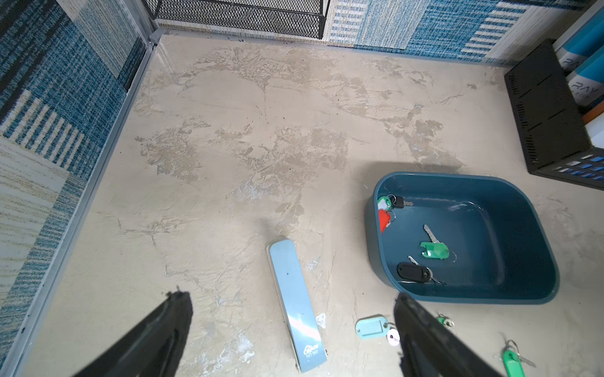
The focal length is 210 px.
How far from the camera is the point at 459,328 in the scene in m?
0.305

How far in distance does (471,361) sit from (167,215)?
0.375 meters

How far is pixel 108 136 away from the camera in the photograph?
429 millimetres

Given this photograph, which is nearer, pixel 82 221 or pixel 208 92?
pixel 82 221

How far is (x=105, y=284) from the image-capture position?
0.297 metres

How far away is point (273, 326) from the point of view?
291mm

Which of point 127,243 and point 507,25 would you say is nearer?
point 127,243

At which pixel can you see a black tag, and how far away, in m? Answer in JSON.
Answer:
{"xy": [413, 271], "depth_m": 0.325}

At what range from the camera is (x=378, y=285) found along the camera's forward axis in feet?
1.047

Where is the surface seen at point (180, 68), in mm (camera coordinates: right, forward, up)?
(-241, 457, 231)

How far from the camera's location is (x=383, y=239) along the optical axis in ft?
1.126

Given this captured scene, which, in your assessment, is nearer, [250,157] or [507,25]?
[250,157]

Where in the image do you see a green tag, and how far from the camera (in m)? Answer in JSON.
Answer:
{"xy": [434, 250], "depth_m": 0.337}

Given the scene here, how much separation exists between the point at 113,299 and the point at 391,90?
0.605 meters

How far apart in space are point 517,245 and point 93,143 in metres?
0.746

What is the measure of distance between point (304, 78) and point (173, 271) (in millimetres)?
423

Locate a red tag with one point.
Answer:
(383, 218)

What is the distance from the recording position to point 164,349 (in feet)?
0.249

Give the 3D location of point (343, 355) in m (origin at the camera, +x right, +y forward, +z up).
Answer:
(0.068, 0.284, -0.217)

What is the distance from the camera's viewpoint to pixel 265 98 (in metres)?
0.440
